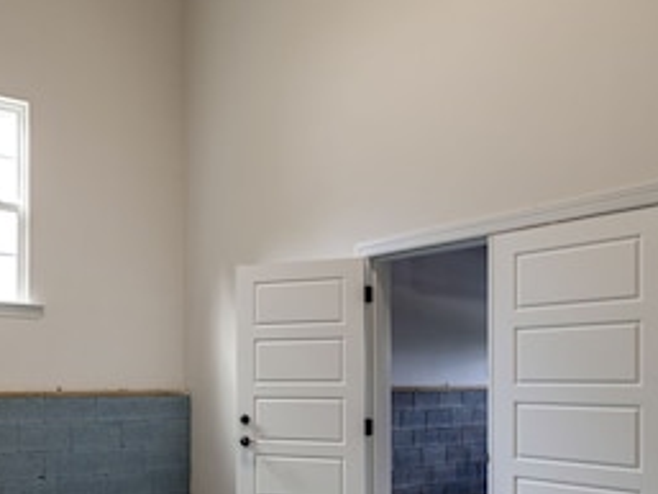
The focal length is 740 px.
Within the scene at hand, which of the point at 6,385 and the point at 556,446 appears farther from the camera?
the point at 6,385

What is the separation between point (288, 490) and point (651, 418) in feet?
6.71

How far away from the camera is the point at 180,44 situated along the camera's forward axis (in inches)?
245

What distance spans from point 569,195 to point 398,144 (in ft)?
3.57

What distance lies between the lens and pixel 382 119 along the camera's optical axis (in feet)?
14.8

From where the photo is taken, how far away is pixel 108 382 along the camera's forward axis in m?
5.30

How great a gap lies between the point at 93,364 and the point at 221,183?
1678 mm

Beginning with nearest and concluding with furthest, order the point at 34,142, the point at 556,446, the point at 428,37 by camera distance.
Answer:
the point at 556,446 → the point at 428,37 → the point at 34,142

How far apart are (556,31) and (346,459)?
7.86 ft

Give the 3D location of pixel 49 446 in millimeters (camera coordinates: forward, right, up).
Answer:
(4833, -1984, -1411)

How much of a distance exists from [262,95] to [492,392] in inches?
107

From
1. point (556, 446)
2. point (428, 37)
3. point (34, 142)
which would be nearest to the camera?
point (556, 446)

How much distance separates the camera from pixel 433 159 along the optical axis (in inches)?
166

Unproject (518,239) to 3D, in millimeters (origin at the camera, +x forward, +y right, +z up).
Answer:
(3763, 854, 5)

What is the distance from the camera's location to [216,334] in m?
5.48

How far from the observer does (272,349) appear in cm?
451

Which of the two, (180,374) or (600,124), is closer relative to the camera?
(600,124)

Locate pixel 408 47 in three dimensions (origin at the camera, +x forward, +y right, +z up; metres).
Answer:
(4.43, 0.38, 1.06)

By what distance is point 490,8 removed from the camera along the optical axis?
13.3 ft

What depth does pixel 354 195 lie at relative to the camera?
460 cm

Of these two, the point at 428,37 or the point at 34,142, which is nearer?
the point at 428,37

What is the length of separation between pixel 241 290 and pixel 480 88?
174cm

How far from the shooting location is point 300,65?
16.7ft
